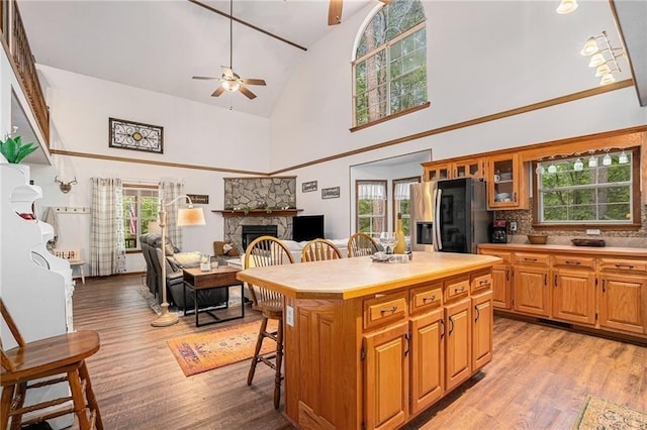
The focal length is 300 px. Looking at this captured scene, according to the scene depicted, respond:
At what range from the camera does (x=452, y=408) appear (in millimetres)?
2010

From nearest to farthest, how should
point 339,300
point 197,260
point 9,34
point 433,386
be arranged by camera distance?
point 339,300, point 433,386, point 9,34, point 197,260

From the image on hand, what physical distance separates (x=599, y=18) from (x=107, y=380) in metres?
6.21

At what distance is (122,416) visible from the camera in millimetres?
1971

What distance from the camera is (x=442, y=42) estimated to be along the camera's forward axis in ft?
16.9

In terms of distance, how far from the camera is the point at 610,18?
344 cm

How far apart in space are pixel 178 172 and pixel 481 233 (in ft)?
24.5

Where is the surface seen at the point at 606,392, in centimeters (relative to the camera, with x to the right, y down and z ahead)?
(202, 127, 217)

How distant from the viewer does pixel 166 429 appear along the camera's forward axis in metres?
1.84

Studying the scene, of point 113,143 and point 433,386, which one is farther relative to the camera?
point 113,143

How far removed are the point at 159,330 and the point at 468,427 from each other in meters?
3.30

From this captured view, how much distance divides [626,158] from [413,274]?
3.49 m

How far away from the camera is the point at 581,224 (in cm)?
378

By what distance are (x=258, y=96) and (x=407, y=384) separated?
889cm

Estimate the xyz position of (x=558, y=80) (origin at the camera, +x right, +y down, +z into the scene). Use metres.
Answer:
(3.00, -1.72, 3.87)

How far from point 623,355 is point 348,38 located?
715 cm

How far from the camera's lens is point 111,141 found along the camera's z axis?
7281mm

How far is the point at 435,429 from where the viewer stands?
71.2 inches

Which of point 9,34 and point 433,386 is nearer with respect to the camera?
point 433,386

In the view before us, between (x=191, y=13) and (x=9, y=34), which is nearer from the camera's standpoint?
(x=9, y=34)

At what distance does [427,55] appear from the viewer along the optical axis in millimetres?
5426

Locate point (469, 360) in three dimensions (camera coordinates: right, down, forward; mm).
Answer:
(1050, 1050, 2180)

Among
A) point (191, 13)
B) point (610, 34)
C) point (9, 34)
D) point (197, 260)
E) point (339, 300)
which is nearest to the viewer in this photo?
point (339, 300)
